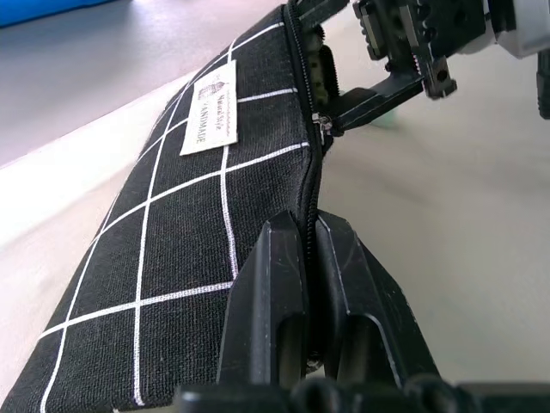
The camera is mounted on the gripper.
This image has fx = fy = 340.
### From where this photo was taken, how far away is the grid pouch at (172, 258)?
about 0.110 metres

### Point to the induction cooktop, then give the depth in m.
can't see any induction cooktop

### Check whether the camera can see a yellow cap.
no

### Please compute the straight-line distance between the spot at (299, 207) and the spot at (247, 201).
about 0.020 metres

